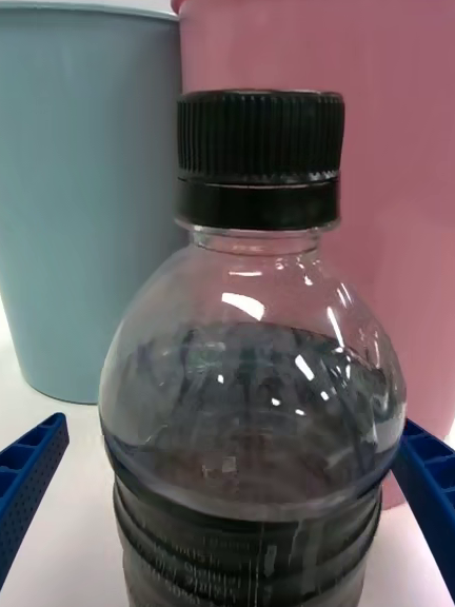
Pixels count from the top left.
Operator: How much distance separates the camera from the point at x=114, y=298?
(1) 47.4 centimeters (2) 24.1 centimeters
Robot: 2
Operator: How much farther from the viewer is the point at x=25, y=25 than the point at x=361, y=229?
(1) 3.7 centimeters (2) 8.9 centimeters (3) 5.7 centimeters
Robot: 1
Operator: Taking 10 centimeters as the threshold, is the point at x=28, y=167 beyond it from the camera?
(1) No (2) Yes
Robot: 2
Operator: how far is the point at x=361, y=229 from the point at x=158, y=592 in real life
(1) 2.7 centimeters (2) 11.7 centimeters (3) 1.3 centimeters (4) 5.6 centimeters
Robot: 2
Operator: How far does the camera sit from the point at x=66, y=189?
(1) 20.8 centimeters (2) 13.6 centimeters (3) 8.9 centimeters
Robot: 1
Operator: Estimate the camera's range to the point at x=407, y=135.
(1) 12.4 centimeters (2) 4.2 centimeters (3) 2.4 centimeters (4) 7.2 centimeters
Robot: 1
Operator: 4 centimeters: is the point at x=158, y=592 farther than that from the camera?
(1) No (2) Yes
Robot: 2
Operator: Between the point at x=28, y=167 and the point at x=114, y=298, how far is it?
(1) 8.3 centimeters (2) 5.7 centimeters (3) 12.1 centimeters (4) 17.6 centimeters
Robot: 1
